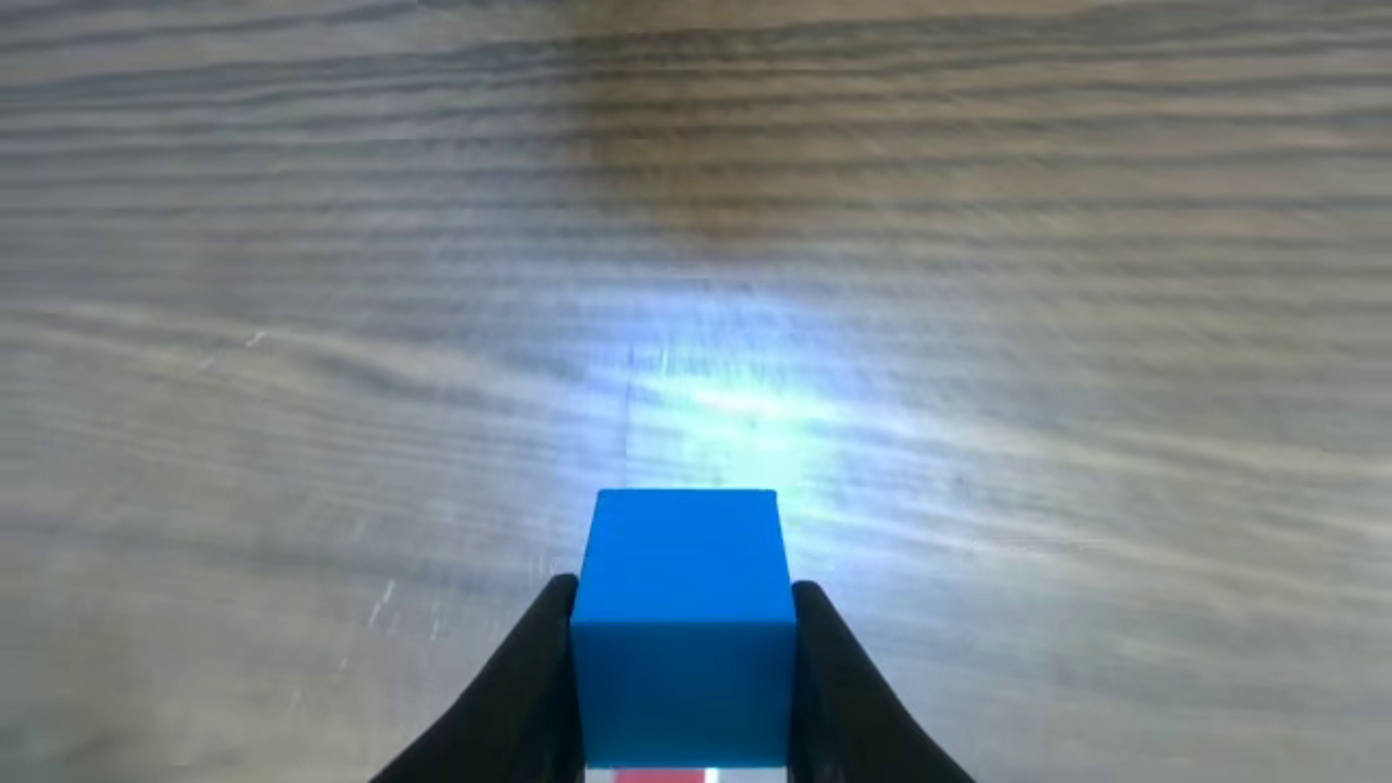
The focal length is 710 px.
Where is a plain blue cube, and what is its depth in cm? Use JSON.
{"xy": [684, 620], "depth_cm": 7.8}
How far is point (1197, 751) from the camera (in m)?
0.230
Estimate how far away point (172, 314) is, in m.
0.207
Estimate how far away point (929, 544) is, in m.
0.212
